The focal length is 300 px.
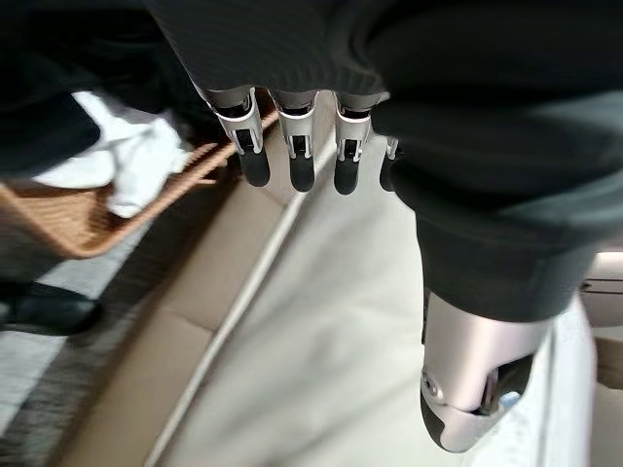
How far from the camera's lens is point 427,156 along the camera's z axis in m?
0.061

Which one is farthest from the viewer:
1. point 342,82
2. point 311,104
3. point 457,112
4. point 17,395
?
point 17,395

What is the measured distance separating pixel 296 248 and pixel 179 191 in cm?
18.1

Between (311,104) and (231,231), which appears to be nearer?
(311,104)

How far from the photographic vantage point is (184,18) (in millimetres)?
66

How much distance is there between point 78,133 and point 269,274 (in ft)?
0.924

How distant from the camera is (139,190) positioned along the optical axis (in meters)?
0.400

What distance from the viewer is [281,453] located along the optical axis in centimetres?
32.3

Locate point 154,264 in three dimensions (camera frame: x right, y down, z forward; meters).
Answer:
(-0.309, 0.022, 0.567)

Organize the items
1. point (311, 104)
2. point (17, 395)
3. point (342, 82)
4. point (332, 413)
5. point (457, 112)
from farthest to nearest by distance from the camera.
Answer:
point (17, 395) > point (332, 413) > point (311, 104) > point (342, 82) > point (457, 112)

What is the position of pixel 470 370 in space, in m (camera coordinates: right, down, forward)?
(0.041, 0.033, 0.085)

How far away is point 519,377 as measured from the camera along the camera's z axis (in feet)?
0.281

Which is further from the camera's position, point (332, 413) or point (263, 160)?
point (332, 413)

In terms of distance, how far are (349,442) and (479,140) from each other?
360 millimetres

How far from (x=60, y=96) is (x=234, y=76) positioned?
1.278 ft

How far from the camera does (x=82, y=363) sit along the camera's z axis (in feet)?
1.613

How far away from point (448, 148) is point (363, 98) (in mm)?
77

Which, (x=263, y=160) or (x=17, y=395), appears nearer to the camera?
(x=263, y=160)

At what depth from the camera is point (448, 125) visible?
52mm

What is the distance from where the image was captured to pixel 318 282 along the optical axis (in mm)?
414

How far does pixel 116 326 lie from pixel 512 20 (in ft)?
2.076

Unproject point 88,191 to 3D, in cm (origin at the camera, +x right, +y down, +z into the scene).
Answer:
(-29.0, -7.6, 38.1)

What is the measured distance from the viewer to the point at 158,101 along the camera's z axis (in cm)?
39.7
